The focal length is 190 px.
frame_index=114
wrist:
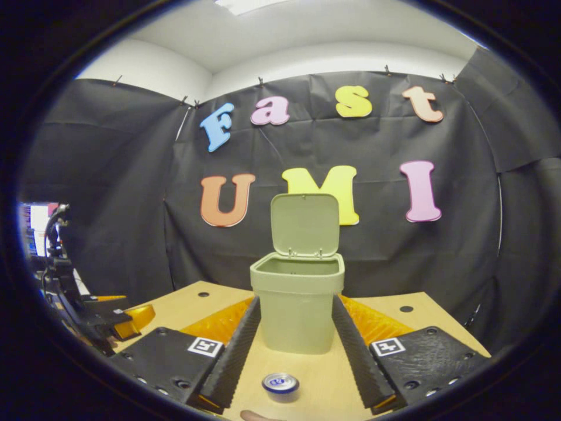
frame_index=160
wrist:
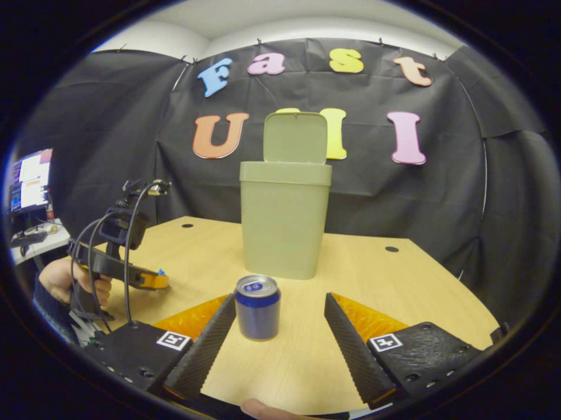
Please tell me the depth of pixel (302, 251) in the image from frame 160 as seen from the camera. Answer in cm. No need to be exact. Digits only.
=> 40
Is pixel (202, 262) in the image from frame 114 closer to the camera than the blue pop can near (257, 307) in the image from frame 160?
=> No.
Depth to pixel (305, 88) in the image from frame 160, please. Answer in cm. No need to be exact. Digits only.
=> 77
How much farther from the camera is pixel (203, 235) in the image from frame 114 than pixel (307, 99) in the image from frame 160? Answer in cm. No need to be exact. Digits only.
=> 15
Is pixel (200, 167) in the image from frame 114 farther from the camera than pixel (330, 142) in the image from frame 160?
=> Yes.
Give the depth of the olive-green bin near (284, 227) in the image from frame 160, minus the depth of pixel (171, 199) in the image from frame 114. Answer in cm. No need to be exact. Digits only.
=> -56
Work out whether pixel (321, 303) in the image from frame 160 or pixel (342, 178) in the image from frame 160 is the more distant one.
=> pixel (342, 178) in the image from frame 160
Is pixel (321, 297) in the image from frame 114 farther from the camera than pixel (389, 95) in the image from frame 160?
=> No.
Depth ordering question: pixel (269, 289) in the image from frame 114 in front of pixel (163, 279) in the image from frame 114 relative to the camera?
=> Yes.
